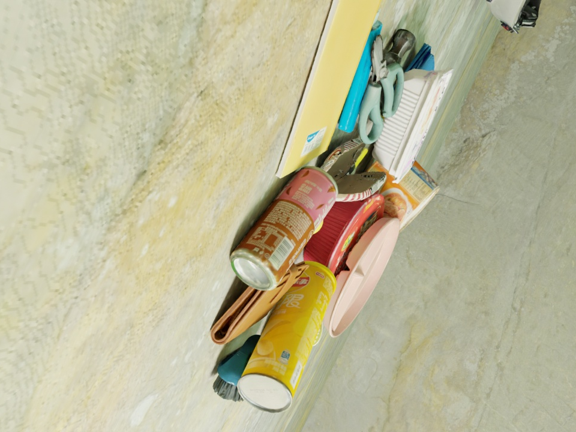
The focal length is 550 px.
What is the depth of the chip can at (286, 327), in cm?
72.9
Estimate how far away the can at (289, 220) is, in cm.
59.8
